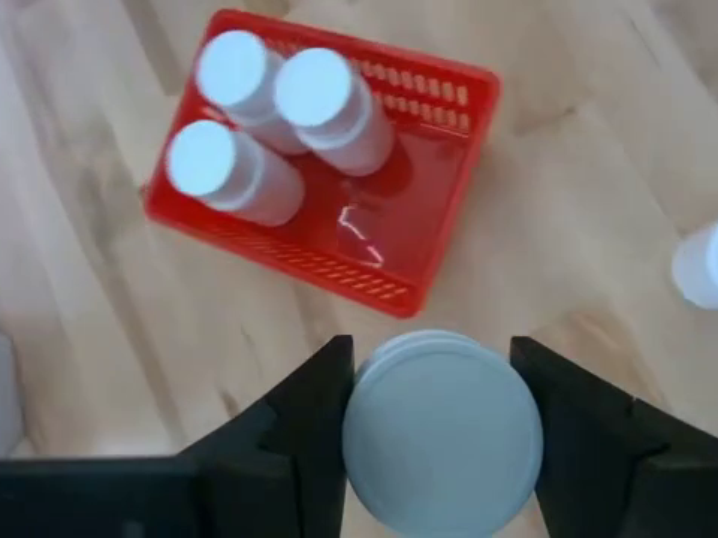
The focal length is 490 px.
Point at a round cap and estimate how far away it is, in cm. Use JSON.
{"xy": [442, 438], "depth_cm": 8.4}
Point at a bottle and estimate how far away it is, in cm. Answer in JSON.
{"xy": [326, 103], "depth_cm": 21.7}
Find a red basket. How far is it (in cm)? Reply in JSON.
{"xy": [362, 241], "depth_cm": 28.2}
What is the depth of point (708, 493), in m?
0.050
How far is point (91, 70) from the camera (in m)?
0.346
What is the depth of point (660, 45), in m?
0.256
